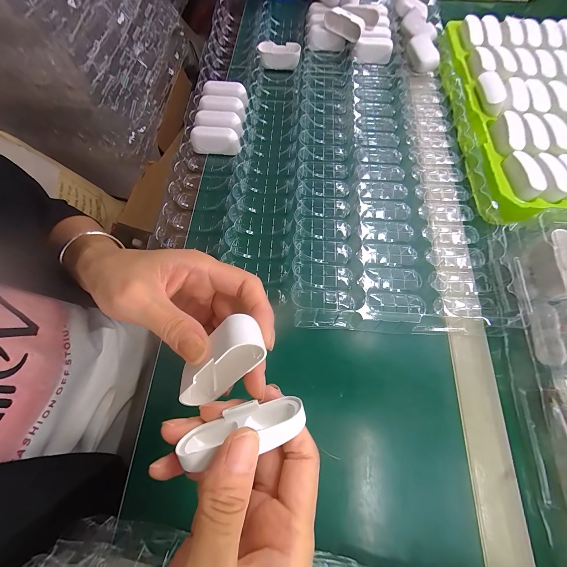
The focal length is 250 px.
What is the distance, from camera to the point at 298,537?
0.11 m

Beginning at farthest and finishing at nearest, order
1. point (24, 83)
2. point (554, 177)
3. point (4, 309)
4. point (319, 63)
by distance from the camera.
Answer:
1. point (24, 83)
2. point (319, 63)
3. point (554, 177)
4. point (4, 309)

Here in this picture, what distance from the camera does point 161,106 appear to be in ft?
2.67

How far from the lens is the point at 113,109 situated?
0.65 m

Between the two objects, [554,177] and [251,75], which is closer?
[554,177]

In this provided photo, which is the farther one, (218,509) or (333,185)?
(333,185)

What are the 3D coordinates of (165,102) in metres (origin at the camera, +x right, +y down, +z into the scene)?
(-0.391, -0.599, 0.827)

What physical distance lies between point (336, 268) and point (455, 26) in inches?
19.56

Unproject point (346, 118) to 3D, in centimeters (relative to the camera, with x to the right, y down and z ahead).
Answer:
(9.5, -25.1, 38.0)

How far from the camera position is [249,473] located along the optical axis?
111 millimetres

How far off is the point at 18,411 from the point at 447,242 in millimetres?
425

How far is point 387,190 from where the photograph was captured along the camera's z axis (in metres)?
0.33

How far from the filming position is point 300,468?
0.13 meters

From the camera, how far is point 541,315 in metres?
0.26

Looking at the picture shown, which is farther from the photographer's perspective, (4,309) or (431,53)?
(431,53)

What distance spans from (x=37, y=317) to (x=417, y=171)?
0.44m

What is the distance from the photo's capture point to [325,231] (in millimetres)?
306

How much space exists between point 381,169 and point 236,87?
240 millimetres

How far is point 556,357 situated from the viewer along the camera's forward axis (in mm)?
247

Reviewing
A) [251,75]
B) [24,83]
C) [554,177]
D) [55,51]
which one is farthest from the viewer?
[24,83]

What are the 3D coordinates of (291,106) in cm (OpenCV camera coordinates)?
(1.2, -27.0, 38.3)

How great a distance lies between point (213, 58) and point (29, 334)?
462mm

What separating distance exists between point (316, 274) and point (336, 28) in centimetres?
42.3
